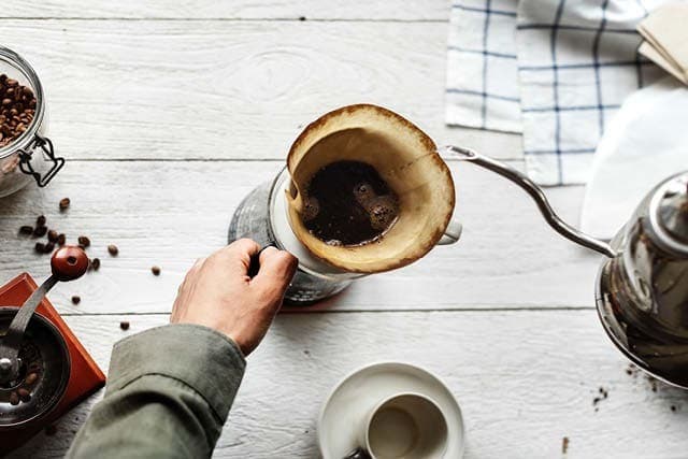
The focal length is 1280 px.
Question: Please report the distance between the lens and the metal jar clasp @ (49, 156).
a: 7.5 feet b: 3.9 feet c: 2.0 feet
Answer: b

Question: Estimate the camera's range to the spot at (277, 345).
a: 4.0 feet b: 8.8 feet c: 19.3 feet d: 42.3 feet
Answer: a

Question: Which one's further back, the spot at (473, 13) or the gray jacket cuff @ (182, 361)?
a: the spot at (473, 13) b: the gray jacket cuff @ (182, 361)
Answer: a

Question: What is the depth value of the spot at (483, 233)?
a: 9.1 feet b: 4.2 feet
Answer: b

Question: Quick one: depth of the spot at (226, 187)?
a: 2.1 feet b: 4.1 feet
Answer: b

